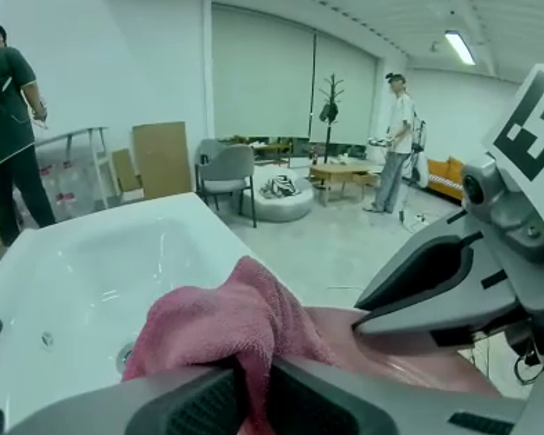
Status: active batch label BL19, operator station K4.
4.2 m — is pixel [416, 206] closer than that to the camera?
Yes
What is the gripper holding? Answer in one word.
Towel
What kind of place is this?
It is a bright indoor room with white walls, a pale floor and some furniture.
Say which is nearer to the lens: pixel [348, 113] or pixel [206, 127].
pixel [206, 127]
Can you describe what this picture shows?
A gripper holds a pink towel by a white basin, while two people stand further back in a bright room with chairs and a low table.
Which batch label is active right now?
The active batch label is BL19.
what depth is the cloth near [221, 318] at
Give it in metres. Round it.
0.1
